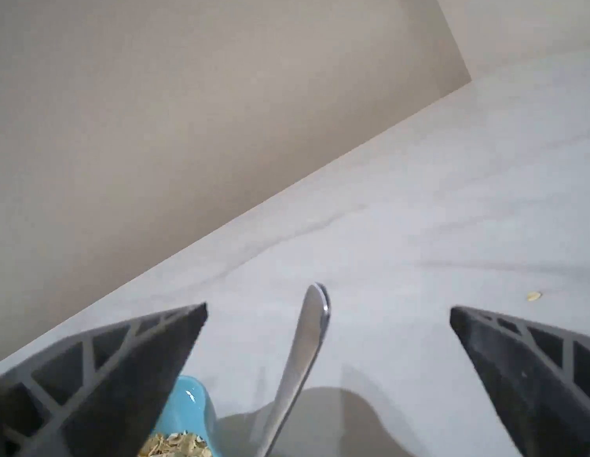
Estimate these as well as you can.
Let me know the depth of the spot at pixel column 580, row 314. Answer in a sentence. The image puts the spot at pixel column 580, row 314 at a depth of 16.9 centimetres.
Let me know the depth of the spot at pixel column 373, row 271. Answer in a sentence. The image puts the spot at pixel column 373, row 271 at a depth of 32.6 centimetres.
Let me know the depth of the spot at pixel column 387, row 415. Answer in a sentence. The image puts the spot at pixel column 387, row 415 at a depth of 18.9 centimetres.
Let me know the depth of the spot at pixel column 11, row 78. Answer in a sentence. The image puts the spot at pixel column 11, row 78 at a depth of 82.6 centimetres.
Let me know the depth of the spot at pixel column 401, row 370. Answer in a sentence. The image puts the spot at pixel column 401, row 370 at a depth of 21.0 centimetres.
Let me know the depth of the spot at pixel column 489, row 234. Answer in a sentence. The image puts the spot at pixel column 489, row 234 at a depth of 27.7 centimetres.
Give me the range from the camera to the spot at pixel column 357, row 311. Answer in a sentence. The distance from the camera to the spot at pixel column 357, row 311 is 28.6 centimetres.
